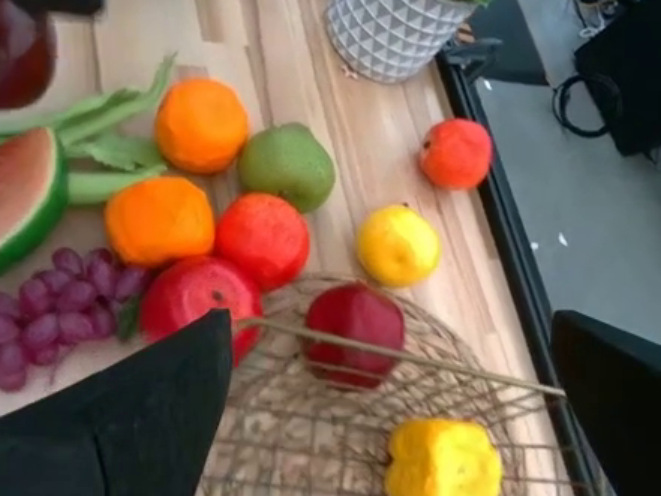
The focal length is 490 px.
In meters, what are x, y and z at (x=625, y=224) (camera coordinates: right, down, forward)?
(1.297, -0.105, 2.066)

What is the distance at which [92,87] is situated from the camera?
0.406 m

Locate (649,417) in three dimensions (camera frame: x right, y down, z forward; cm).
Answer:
(5.1, 2.7, 7.5)

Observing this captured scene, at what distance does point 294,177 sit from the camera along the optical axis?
0.387m

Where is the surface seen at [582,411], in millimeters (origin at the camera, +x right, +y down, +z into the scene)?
(50, 32, 94)

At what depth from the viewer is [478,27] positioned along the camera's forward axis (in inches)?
81.62

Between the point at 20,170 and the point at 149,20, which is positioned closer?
the point at 20,170

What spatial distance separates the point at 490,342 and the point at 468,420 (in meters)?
0.088

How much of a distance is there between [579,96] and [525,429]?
2173 mm

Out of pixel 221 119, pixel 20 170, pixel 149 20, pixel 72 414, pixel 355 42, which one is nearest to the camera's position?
pixel 72 414

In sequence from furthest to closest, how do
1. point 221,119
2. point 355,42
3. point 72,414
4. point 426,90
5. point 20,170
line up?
point 426,90
point 355,42
point 221,119
point 20,170
point 72,414

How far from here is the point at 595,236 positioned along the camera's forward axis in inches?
76.88

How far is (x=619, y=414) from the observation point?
8.3 cm

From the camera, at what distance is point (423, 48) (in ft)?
1.644

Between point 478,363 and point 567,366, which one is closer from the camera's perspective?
point 567,366

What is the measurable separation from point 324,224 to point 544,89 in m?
2.056

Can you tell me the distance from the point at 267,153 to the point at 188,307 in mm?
140

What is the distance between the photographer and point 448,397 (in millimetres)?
449

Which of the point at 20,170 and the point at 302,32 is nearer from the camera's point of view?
the point at 20,170

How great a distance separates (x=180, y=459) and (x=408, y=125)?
20.10 inches

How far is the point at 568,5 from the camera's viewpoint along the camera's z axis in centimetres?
248.9

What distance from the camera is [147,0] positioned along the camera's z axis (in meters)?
0.454

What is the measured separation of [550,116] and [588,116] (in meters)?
0.256
